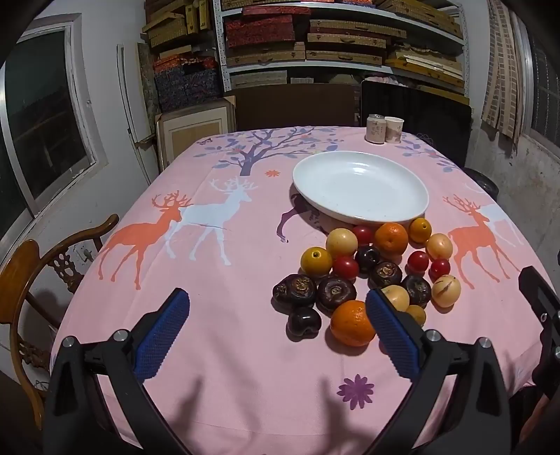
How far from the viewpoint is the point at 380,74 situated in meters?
1.11

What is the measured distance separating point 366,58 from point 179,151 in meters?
1.52

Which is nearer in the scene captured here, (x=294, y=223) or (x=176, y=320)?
(x=176, y=320)

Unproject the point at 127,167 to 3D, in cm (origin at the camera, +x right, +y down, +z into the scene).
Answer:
(-104.8, -44.9, 120.6)

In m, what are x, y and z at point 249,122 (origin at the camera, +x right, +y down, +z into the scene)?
(-0.194, -0.762, 1.371)

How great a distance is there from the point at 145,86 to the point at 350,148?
1.62m

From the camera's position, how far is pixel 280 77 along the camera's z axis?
121.7 cm

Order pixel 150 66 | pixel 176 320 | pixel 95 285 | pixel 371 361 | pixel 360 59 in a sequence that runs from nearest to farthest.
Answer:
pixel 176 320, pixel 371 361, pixel 95 285, pixel 360 59, pixel 150 66

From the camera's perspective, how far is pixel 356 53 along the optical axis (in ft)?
3.30

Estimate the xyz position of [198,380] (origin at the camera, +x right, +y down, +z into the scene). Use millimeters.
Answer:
(-74, 142, 158)

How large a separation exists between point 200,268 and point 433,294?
296 millimetres

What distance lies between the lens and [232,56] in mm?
1084

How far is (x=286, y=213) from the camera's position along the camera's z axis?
353mm

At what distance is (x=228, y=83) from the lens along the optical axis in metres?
1.24

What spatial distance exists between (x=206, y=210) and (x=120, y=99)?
141.0 cm

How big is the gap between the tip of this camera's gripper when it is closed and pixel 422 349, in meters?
0.09

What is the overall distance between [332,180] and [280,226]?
0.531 ft

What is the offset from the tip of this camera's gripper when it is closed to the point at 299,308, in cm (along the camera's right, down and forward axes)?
(2.2, 4.1, 6.9)

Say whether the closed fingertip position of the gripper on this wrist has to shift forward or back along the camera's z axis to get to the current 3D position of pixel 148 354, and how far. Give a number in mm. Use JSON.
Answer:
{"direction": "back", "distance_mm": 68}

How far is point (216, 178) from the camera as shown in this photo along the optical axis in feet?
1.51

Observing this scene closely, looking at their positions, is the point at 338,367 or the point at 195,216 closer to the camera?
the point at 338,367

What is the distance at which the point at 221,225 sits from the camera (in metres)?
0.34

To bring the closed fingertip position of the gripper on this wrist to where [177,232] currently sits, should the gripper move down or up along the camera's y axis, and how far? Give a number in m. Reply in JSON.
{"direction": "up", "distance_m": 0.032}

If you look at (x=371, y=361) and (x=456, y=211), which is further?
(x=456, y=211)

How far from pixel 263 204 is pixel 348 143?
1.313 feet

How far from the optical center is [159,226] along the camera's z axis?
33.8 centimetres

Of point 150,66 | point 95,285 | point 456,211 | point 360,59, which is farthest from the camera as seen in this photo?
point 150,66
